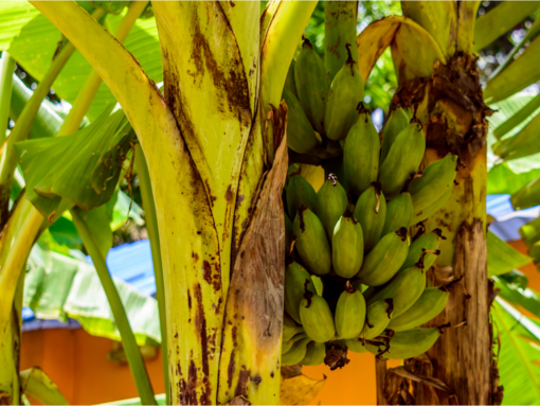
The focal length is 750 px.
Prompt: will need to grip the banana bunch at pixel (x=358, y=224), how wide is it
(A) 49 mm
(B) 210 mm
(C) 101 mm
(D) 24 mm
Response: B

Prompt: Estimate the distance from the camera to the green banana at pixel (x=343, y=100).
(A) 1472 mm
(B) 967 mm
Response: B

Prompt: Determine the physical width of the green banana at pixel (x=343, y=100).
(A) 10 mm
(B) 38 mm
(C) 19 mm
Response: B

Prompt: Looking at this picture, how long is the banana bunch at pixel (x=358, y=224)?
(A) 388 mm
(B) 250 mm
Response: A

Prompt: How long is the green banana at pixel (x=343, y=100) in reality?
(A) 264 mm
(B) 124 mm
(C) 181 mm
Response: B

